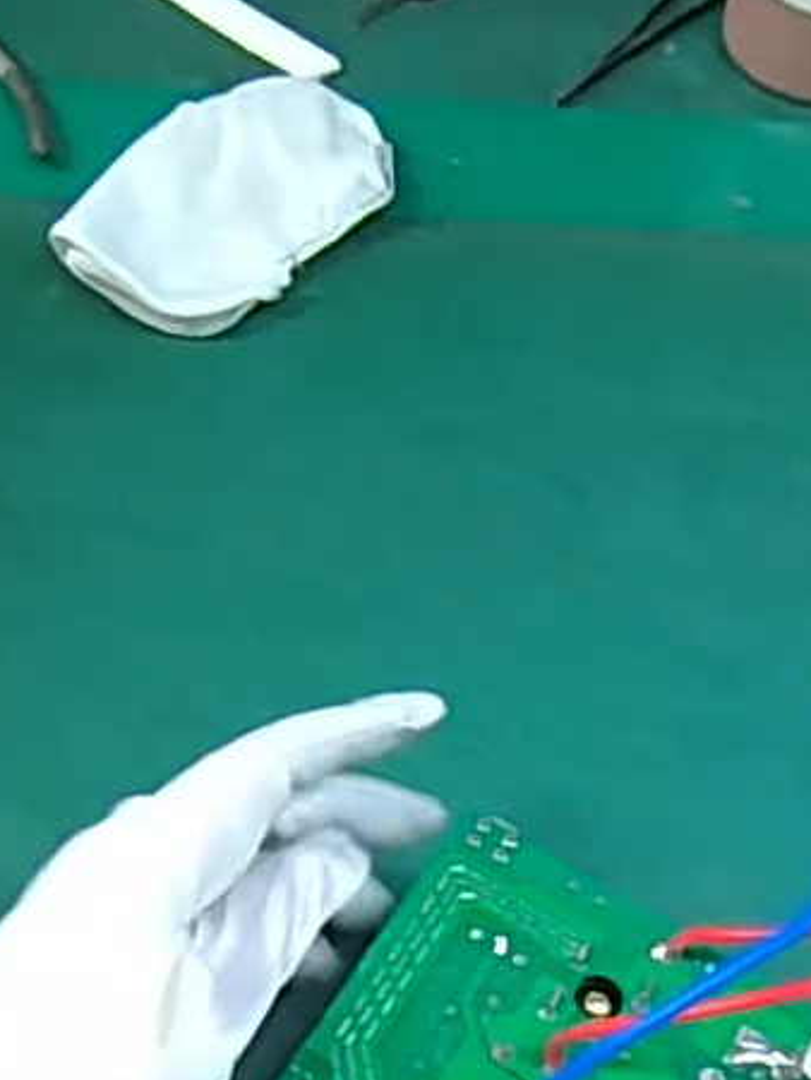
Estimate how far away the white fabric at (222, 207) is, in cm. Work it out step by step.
Opposite edges: (110, 304), (350, 99)
True size ≈ 12.2 cm
Apparent size = √((350 − 110)² + (304 − 99)²) = 316 px
Focal length ≈ 1390 px
Distance from the camera = focal length × true size ÷ apparent size = 1390 × 12.2 ÷ 316 = 53.7 cm
